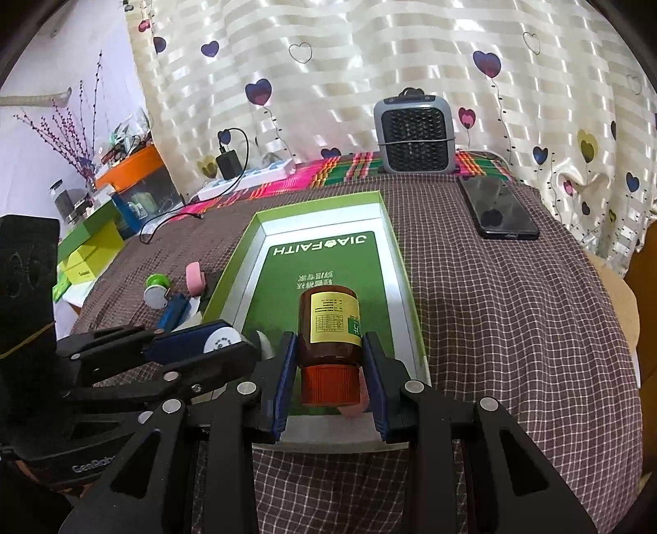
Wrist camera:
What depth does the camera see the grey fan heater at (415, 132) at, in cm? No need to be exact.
Roughly 31 cm
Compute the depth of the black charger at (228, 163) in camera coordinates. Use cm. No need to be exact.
Roughly 53 cm
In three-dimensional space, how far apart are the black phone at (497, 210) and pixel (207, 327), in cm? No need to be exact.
Roughly 30 cm
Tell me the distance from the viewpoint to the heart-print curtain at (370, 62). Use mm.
Roughly 366 mm
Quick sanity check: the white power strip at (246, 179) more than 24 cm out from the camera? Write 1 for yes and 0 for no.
1
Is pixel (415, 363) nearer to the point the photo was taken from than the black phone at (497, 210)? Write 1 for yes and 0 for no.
1
